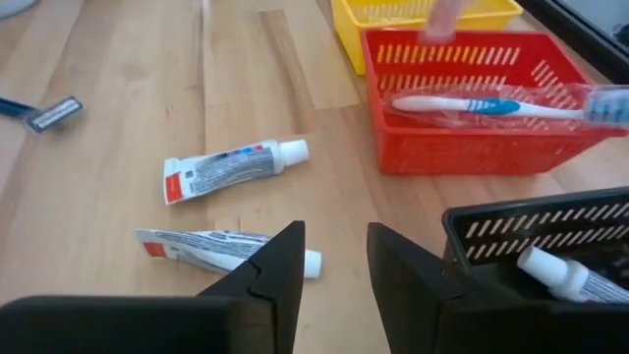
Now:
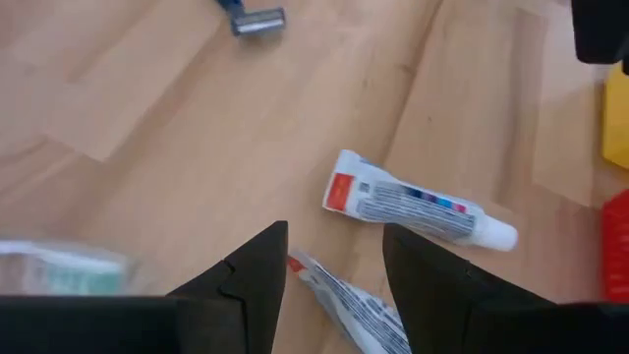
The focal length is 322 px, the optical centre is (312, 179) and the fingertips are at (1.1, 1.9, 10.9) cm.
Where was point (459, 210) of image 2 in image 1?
[257, 149]
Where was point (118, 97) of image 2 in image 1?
out of view
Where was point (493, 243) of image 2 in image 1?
[294, 157]
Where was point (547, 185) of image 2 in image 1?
[327, 106]
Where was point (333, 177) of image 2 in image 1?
[165, 181]
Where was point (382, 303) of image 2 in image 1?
[224, 231]
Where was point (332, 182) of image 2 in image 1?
[166, 184]
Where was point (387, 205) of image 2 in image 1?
[208, 174]
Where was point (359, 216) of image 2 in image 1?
[195, 194]
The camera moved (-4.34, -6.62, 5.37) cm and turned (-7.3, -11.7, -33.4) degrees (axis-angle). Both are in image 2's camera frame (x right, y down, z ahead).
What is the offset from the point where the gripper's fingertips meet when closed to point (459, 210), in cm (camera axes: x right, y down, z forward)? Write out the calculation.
In image 1: (257, 149)
Lens distortion: small
With the camera's turn undone = (257, 149) rotated by (7.3, 11.7, 33.4) degrees = (357, 102)
Shift in y = 102 - 210 = -108 px
Pixels from centre = 102 - 179 = -77 px
Depth = (focal length * move down - pixels from centre * move ahead) / shift = (322 * (-6.62) - (-77) * 5.37) / (-108) = (-2131.64 - (-413.49)) / (-108) = -1718.15 / (-108) = 15.9 cm
Right of the camera = (x - centre x) * depth / focal length = (459 - 312) * 15.9 / 322 = 7.3 cm
Down from the camera = (y - centre y) * depth / focal length = (210 - 179) * 15.9 / 322 = 1.5 cm
From the fingertips = (right, down, depth) - fingertips = (7.3, 1.5, 15.9) - (1.1, 1.9, 10.9) = (6.2, -0.4, 5.0) cm
Is that point where the fingertips would close? no
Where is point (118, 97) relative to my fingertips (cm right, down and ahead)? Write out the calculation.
In image 1: out of view, so can't triangulate
Estimated depth ≈ 17.9 cm
Right of the camera = (x - centre x) * depth / focal length = (118 - 312) * 17.9 / 322 = -10.8 cm
Down from the camera = (y - centre y) * depth / focal length = (97 - 179) * 17.9 / 322 = -4.6 cm
From the fingertips = (right, down, depth) - fingertips = (-10.8, -4.6, 17.9) - (1.1, 1.9, 10.9) = (-11.9, -6.5, 7.0) cm
Is that point where the fingertips would close? no
